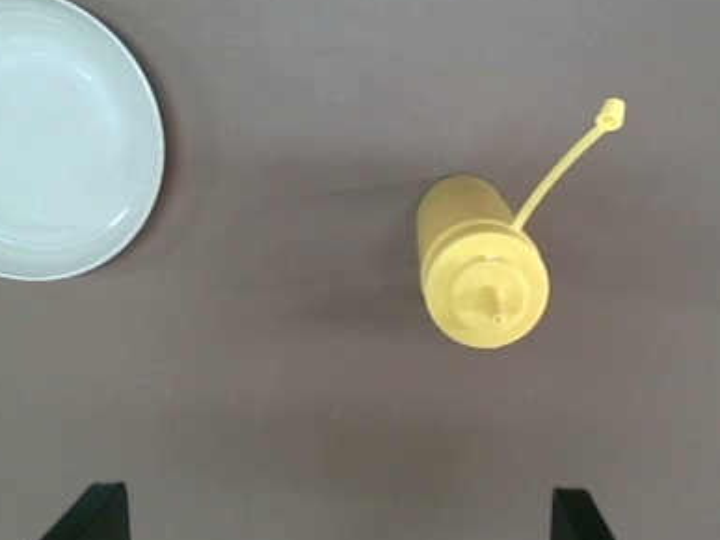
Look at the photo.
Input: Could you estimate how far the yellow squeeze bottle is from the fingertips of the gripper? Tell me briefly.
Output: Looks like 0.203 m.
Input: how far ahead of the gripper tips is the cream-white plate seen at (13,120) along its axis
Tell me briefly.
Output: Approx. 0.350 m.
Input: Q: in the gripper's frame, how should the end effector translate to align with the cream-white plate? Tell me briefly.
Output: Slide 0.249 m left and 0.106 m up.
